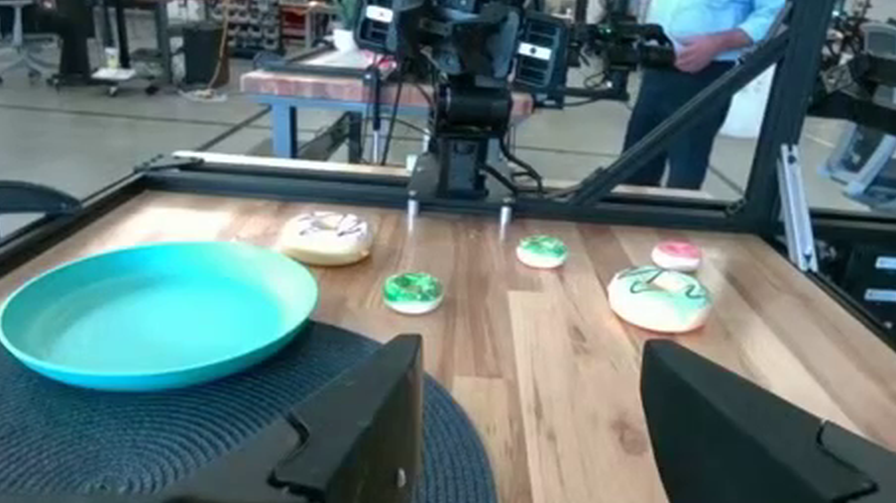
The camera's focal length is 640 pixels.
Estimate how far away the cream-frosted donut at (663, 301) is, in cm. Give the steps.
True size ≈ 8.6 cm
Edge pixels: (608, 287), (708, 312)
Apparent size = sqrt((708 - 608)^2 + (312 - 287)^2) = 103 px
Depth = focal length * true size / apparent size = 640 * 8.6 / 103 = 53.4 cm
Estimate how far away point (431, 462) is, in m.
0.359
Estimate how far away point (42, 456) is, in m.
0.335
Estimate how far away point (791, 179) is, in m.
0.751
